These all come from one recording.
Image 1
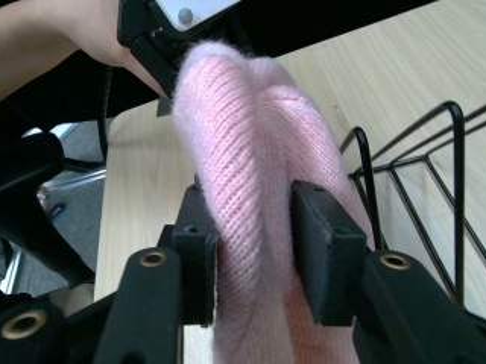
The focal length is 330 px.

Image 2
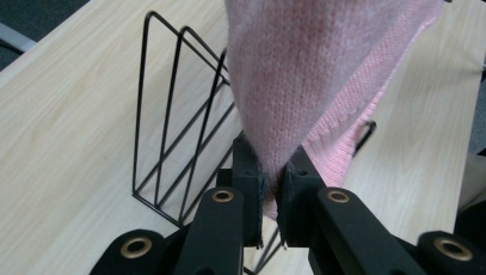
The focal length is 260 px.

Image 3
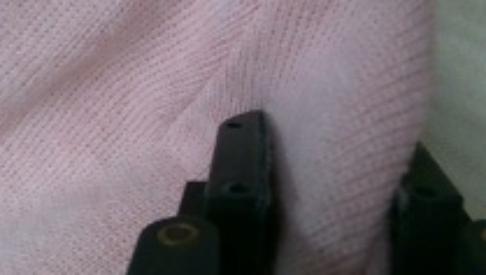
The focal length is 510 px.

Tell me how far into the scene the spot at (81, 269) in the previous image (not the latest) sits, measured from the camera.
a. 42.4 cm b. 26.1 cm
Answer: b
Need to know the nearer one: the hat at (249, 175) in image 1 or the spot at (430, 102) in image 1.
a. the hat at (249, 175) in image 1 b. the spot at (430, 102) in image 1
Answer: a
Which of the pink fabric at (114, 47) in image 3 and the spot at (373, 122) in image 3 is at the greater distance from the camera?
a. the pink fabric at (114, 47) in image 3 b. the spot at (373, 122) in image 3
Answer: a
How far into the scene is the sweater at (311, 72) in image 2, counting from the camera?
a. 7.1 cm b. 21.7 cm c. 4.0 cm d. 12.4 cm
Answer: a
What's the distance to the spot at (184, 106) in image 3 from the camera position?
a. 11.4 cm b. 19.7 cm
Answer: a
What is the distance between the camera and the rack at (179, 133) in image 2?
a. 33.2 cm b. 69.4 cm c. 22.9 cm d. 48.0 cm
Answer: a
